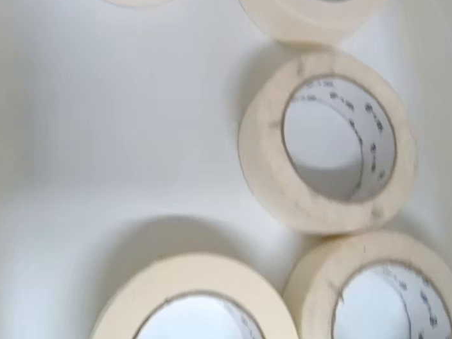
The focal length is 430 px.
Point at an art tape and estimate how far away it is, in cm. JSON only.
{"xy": [325, 213], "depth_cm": 26.1}
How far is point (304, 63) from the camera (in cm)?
28.4
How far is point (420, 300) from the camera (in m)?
0.282
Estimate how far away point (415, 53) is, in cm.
34.4
